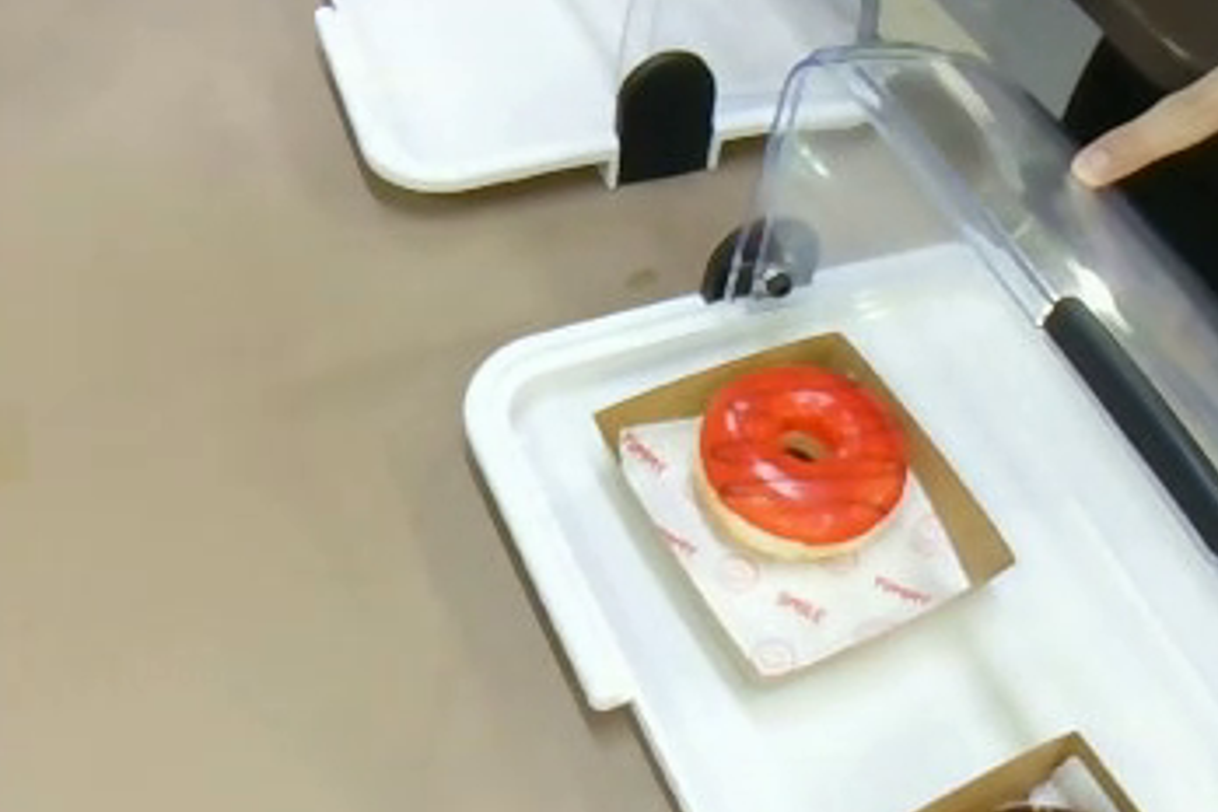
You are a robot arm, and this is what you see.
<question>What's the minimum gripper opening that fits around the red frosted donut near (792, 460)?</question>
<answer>Roughly 87mm</answer>
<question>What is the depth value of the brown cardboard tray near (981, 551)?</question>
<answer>Roughly 533mm</answer>
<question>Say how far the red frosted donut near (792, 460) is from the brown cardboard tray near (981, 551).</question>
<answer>Roughly 89mm</answer>
